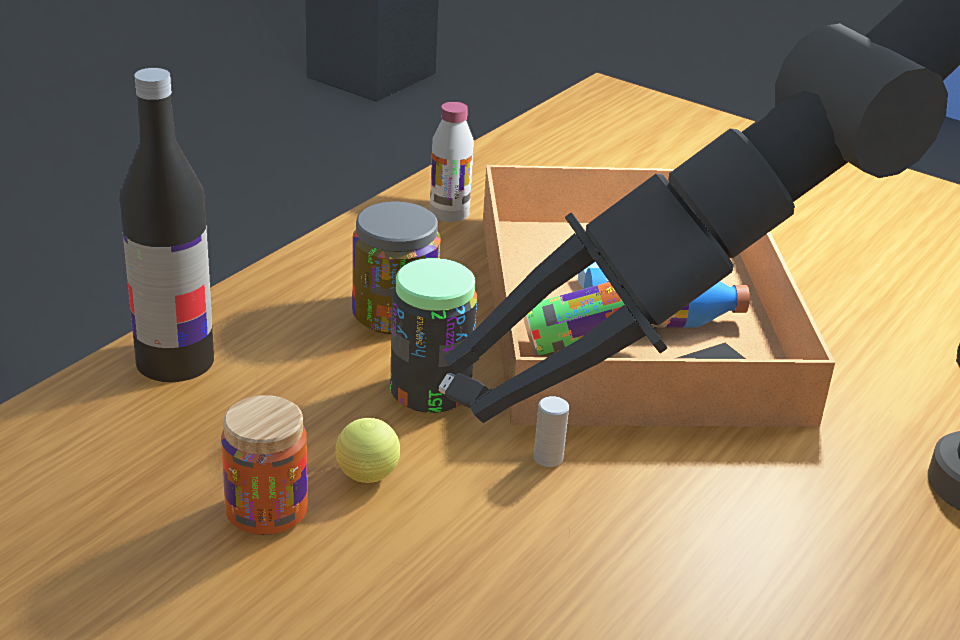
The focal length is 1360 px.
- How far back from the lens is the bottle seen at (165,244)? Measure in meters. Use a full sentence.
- The range from the camera to the bottle seen at (165,244) is 1.23 meters.
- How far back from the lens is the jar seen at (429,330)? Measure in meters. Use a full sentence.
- The range from the camera to the jar seen at (429,330) is 1.24 meters.
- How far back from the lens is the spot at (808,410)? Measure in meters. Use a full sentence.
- The range from the camera to the spot at (808,410) is 1.30 meters.
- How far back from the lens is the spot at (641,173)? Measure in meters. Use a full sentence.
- The range from the camera to the spot at (641,173) is 1.59 meters.
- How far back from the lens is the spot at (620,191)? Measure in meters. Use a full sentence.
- The range from the camera to the spot at (620,191) is 1.60 meters.
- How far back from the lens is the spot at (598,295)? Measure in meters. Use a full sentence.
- The range from the camera to the spot at (598,295) is 1.35 meters.
